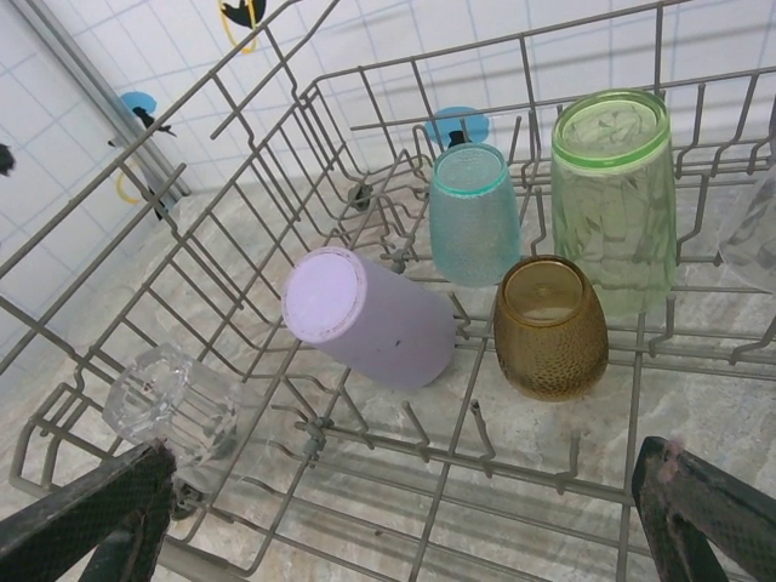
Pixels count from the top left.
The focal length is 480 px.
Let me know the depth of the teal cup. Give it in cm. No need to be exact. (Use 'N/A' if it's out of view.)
34
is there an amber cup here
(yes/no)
yes
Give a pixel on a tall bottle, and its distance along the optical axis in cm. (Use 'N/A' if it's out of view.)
N/A
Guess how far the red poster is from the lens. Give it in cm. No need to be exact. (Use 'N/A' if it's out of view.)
N/A
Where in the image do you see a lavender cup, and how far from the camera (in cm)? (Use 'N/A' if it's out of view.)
column 376, row 318, 28 centimetres
